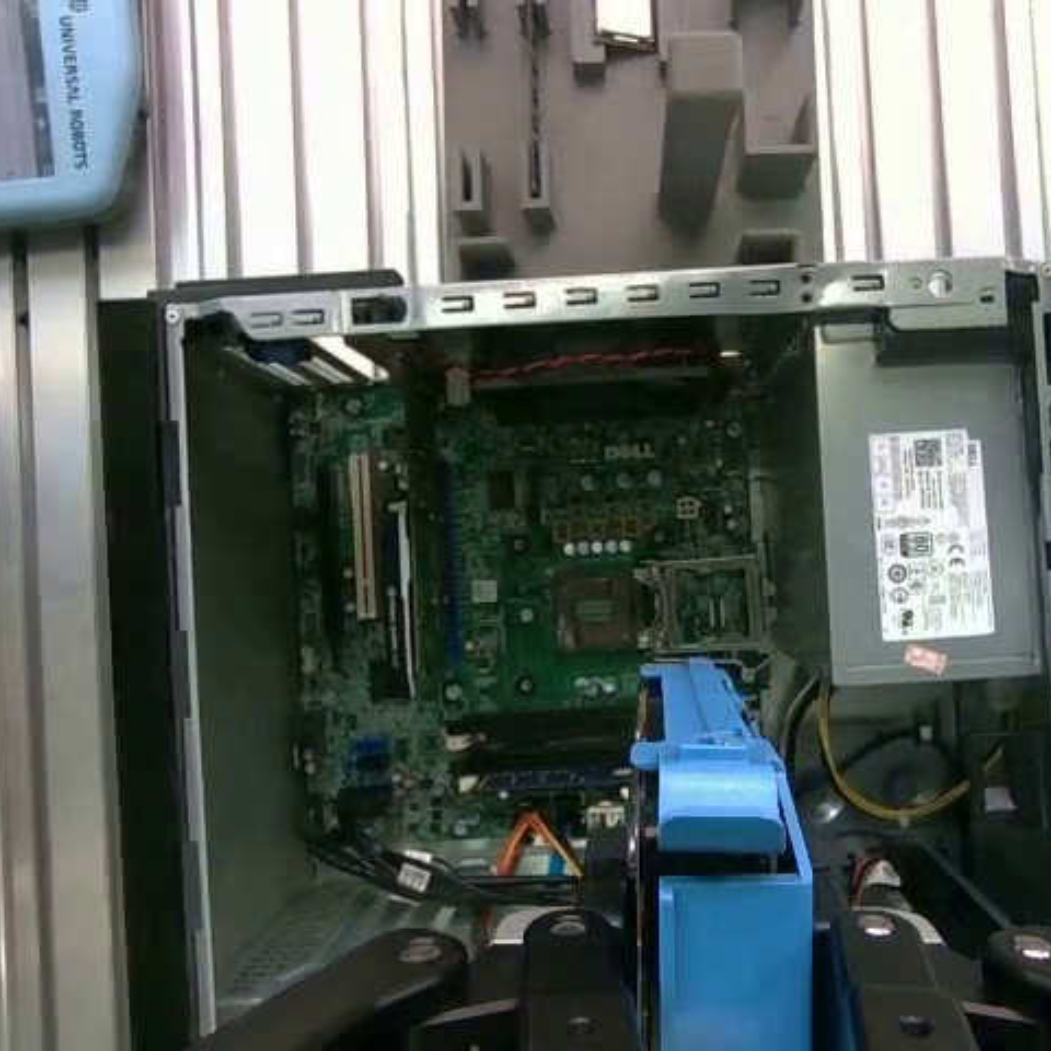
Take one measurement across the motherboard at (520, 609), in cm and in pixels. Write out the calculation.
True size ≈ 24.6 cm
Opposite edges: (300, 614), (768, 604)
Size in the image = √((768 − 300)² + (614 − 604)²) = 468 px
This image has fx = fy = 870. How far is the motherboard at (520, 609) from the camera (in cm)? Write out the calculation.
Distance = focal length × true size / size in the image = 870 × 24.6 / 468 = 45.7 cm
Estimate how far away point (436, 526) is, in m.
0.430
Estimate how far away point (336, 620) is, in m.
0.456
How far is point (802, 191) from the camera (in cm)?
48.4
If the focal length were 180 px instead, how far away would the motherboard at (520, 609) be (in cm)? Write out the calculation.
Distance = focal length × true size / size in the image = 180 × 24.6 / 468 = 9.5 cm
